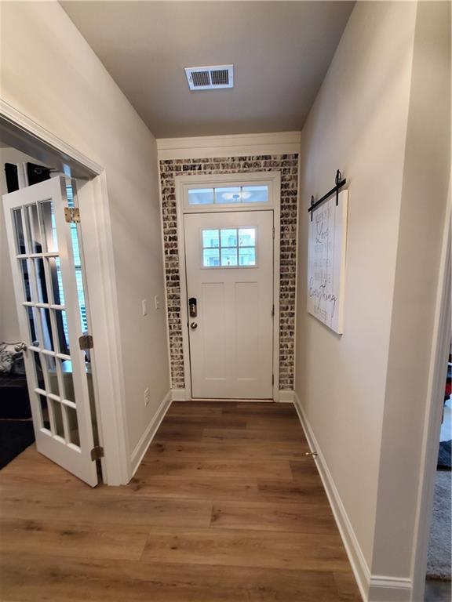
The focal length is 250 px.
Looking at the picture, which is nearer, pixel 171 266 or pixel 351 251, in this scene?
pixel 351 251

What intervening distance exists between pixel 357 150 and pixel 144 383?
6.99ft

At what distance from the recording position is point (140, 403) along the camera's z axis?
203cm

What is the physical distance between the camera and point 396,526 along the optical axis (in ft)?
3.51

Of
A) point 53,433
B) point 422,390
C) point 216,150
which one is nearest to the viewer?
point 422,390

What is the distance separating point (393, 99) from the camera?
923mm

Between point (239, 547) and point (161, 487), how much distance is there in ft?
2.11

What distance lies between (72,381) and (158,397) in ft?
2.89

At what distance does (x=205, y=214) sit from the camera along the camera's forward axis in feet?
8.32

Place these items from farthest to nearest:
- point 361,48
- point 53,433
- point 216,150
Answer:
point 216,150 > point 53,433 > point 361,48

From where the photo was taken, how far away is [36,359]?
192cm

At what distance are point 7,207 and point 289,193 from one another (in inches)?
90.4

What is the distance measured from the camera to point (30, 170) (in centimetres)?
201

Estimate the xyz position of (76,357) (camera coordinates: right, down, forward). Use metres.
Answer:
(-0.95, 0.36, 1.61)

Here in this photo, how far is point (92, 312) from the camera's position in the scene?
1.59m

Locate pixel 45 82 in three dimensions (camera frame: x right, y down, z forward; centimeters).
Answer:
(-79, -95, 110)

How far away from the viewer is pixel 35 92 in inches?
41.3

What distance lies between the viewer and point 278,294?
8.55ft

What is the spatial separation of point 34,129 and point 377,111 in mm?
1402

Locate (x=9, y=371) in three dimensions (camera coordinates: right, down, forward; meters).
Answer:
(-2.16, 0.70, 2.51)

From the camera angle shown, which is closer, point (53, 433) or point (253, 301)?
point (53, 433)

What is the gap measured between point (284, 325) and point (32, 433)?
2588 mm

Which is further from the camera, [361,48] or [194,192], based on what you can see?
[194,192]
